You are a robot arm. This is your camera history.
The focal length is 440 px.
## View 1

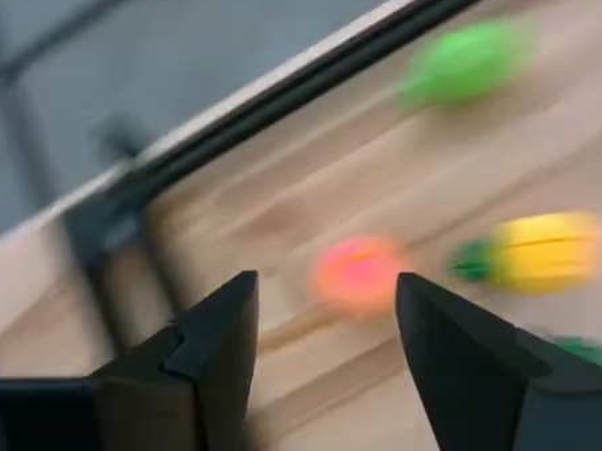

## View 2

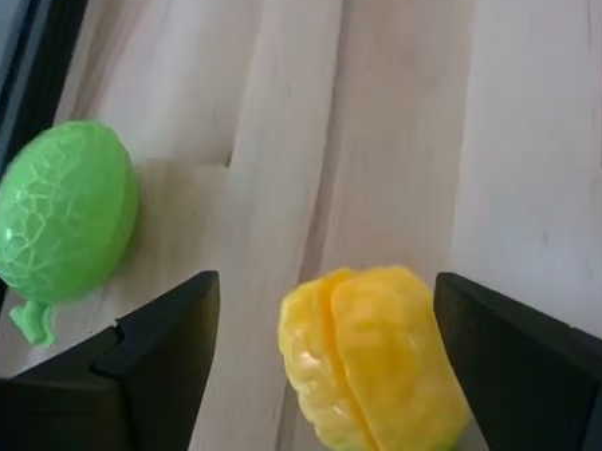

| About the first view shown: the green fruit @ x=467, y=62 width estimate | 0.05m |
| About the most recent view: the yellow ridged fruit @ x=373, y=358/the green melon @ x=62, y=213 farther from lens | The green melon |
